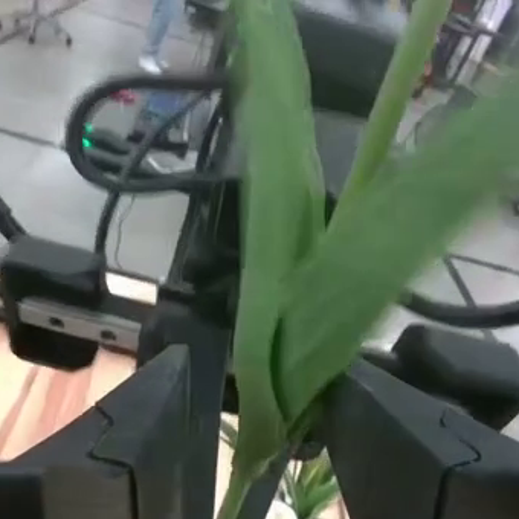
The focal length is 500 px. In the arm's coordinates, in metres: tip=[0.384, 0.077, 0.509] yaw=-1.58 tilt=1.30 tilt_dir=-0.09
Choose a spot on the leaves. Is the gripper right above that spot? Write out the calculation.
Leaves: pixel (328, 290)
Where the gripper would land: (192, 479)
Gap right in the image ≈ 0.002 m
Gap up in the image ≈ -0.011 m, after correcting for the viewing angle (in raw pixels, the point is above the landing spot)
Image right, in the arm's axes = (cos(yaw), sin(yaw)) = (cos(-1.58), sin(-1.58)) = (-0.009, -1.000)
Image up, in the arm's axes = (-sin(yaw), cos(yaw)) = (1.000, -0.009)
Move = gap right × image right + gap up × image up = 0.002 × (-0.009, -1.000) + (-0.011) × (1.000, -0.009) = (-0.011, -0.002) m
New position = tip + move = (0.384, 0.077) + (-0.011, -0.002) = (0.373, 0.075) m
Distance to move = √((-0.011)² + (-0.002)²) = 0.011 m
Lined up (within 0.02 m)? 0.011 < 0.02, so yes
